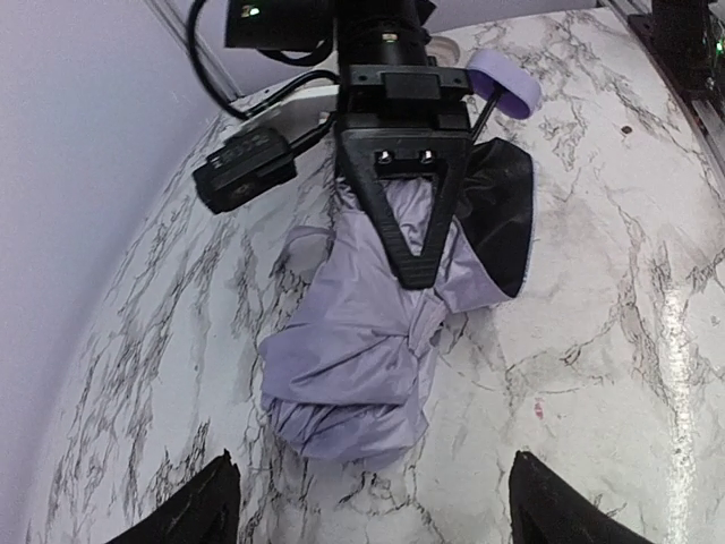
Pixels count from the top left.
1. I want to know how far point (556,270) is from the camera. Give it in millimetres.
Approximately 222 millimetres
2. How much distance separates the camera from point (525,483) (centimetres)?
Approximately 8.1 centimetres
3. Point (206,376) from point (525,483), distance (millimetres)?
Approximately 284 millimetres
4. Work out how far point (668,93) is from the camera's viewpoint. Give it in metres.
Approximately 0.251 metres
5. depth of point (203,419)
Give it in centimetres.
Approximately 27.5 centimetres
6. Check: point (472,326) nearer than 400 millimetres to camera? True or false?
True
